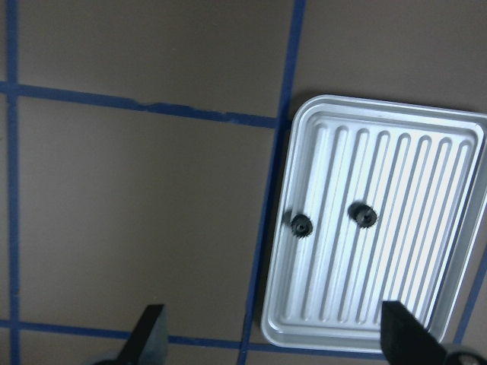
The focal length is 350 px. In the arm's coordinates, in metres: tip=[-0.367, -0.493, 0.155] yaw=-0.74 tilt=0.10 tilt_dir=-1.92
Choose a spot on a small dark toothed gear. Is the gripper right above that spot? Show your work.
Small dark toothed gear: at (301, 226)
Spot straight below the gripper: (250, 205)
Gap right in the image ~ 0.049 m
Gap up in the image ~ -0.021 m
Image right, in the arm's axes = (cos(yaw), sin(yaw)) = (cos(-0.74), sin(-0.74)) = (0.738, -0.674)
Image up, in the arm's axes = (-sin(yaw), cos(yaw)) = (0.674, 0.738)
Move = gap right * image right + gap up * image up = 0.049 * (0.738, -0.674) + (-0.021) * (0.674, 0.738) = (0.022, -0.049) m
New position = tip + move = (-0.367, -0.493) + (0.022, -0.049) = (-0.345, -0.542) m
Distance to move = sqrt(0.022**2 + (-0.049)**2) = 0.054 m
Lined up (within 0.02 m)? 0.054 >= 0.02, so no
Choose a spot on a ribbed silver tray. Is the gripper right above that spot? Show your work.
Ribbed silver tray: at (405, 160)
Spot straight below the gripper: (250, 205)
Gap right in the image ~ 0.145 m
Gap up in the image ~ 0.039 m
Image right, in the arm's axes = (cos(yaw), sin(yaw)) = (cos(-0.74), sin(-0.74)) = (0.738, -0.674)
Image up, in the arm's axes = (-sin(yaw), cos(yaw)) = (0.674, 0.738)
Move = gap right * image right + gap up * image up = 0.145 * (0.738, -0.674) + 0.039 * (0.674, 0.738) = (0.133, -0.069) m
New position = tip + move = (-0.367, -0.493) + (0.133, -0.069) = (-0.234, -0.562) m
Distance to move = sqrt(0.133**2 + (-0.069)**2) = 0.150 m
Lined up (within 0.02 m)? 0.150 >= 0.02, so no
